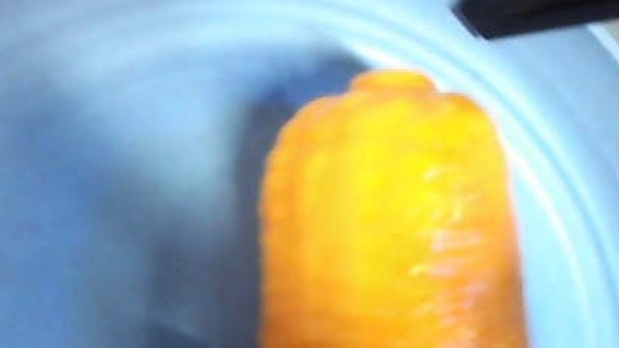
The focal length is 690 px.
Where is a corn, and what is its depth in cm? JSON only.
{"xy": [396, 331], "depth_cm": 10.2}
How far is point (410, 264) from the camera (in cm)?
10.3
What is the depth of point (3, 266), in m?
0.12
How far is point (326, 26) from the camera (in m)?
0.15
